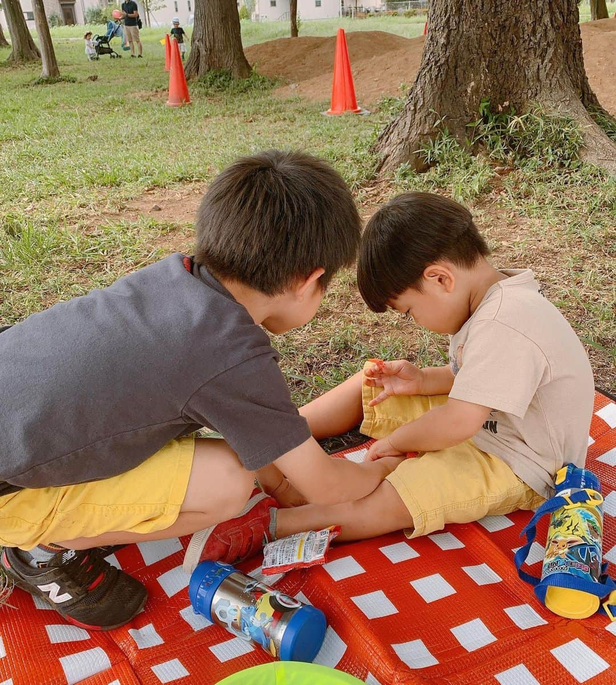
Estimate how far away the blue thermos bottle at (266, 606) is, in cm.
131.7
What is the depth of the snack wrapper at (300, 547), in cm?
149.6
